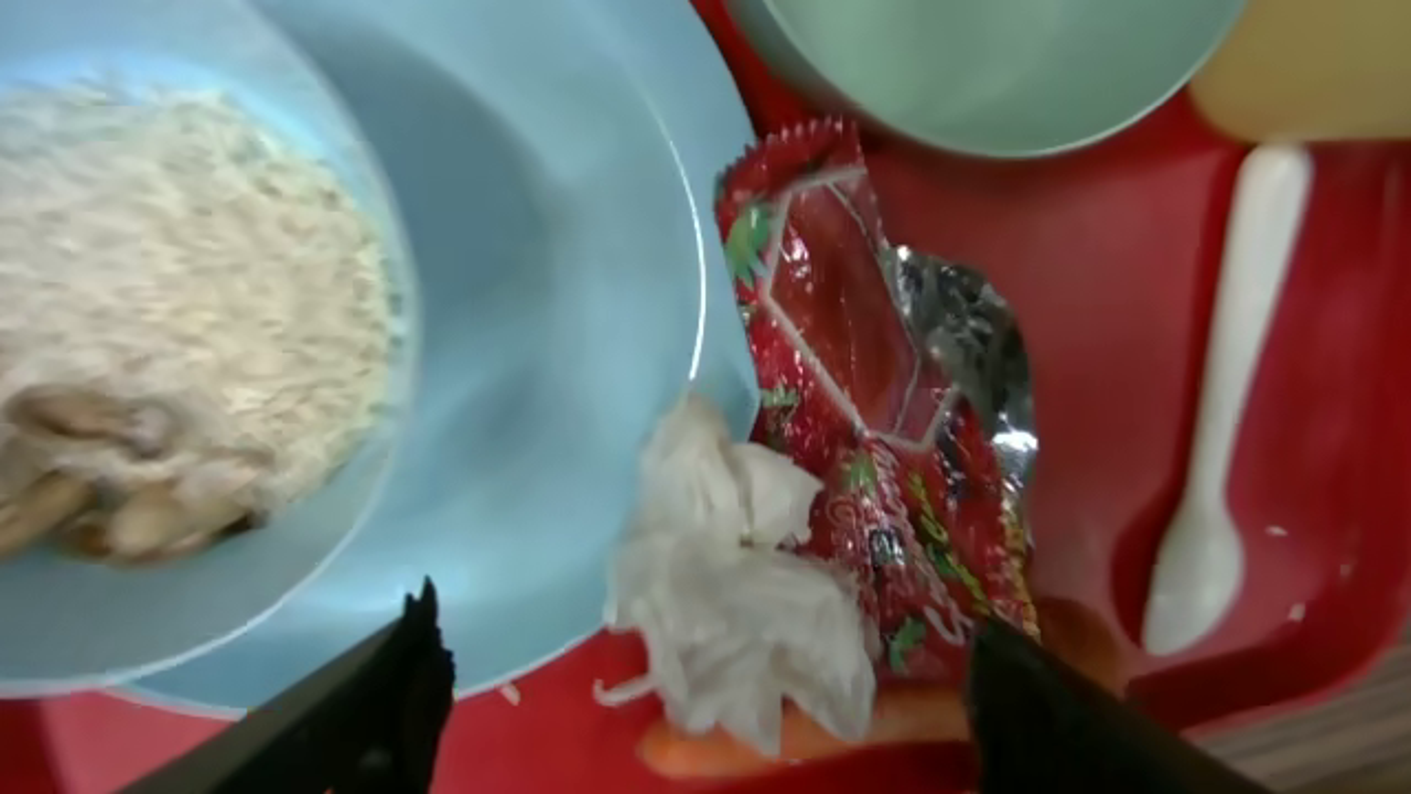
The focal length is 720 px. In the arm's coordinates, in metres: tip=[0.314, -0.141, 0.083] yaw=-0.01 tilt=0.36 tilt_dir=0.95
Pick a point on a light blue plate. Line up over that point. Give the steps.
Light blue plate: pixel (552, 113)
Where the gripper would land: (629, 482)
Error right in the picture: about -0.017 m
Error up in the picture: about 0.086 m
Picture right, in the arm's axes = (cos(yaw), sin(yaw)) = (cos(-0.01), sin(-0.01)) = (1.000, -0.010)
Picture up, in the arm's axes = (-sin(yaw), cos(yaw)) = (0.010, 1.000)
Move = error right * picture right + error up * picture up = -0.017 * (1.000, -0.010) + 0.086 * (0.010, 1.000) = (-0.016, 0.086) m
Goal = tip + move = (0.314, -0.141) + (-0.016, 0.086) = (0.298, -0.055) m
Length of the move = sqrt((-0.016)^2 + 0.086^2) = 0.087 m
Lined up to begin with (within 0.02 m)? 0.087 >= 0.02, so no
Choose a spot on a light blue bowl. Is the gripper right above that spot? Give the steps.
Light blue bowl: pixel (100, 625)
Where the gripper would land: (629, 482)
Error right in the picture: about -0.103 m
Error up in the picture: about -0.015 m
Picture right, in the arm's axes = (cos(yaw), sin(yaw)) = (cos(-0.01), sin(-0.01)) = (1.000, -0.010)
Picture up, in the arm's axes = (-sin(yaw), cos(yaw)) = (0.010, 1.000)
Move = error right * picture right + error up * picture up = -0.103 * (1.000, -0.010) + (-0.015) * (0.010, 1.000) = (-0.103, -0.014) m
Goal = tip + move = (0.314, -0.141) + (-0.103, -0.014) = (0.211, -0.155) m
Length of the move = sqrt((-0.103)^2 + (-0.014)^2) = 0.104 m
Lined up (within 0.02 m)? 0.104 >= 0.02, so no
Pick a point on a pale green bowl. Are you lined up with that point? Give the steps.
Pale green bowl: pixel (1002, 78)
Where the gripper would land: (629, 482)
Error right in the picture: about 0.096 m
Error up in the picture: about 0.101 m
Picture right, in the arm's axes = (cos(yaw), sin(yaw)) = (cos(-0.01), sin(-0.01)) = (1.000, -0.010)
Picture up, in the arm's axes = (-sin(yaw), cos(yaw)) = (0.010, 1.000)
Move = error right * picture right + error up * picture up = 0.096 * (1.000, -0.010) + 0.101 * (0.010, 1.000) = (0.097, 0.100) m
Goal = tip + move = (0.314, -0.141) + (0.097, 0.100) = (0.411, -0.041) m
Length of the move = sqrt(0.097^2 + 0.100^2) = 0.139 m
Lined up (within 0.02 m)? 0.139 >= 0.02, so no
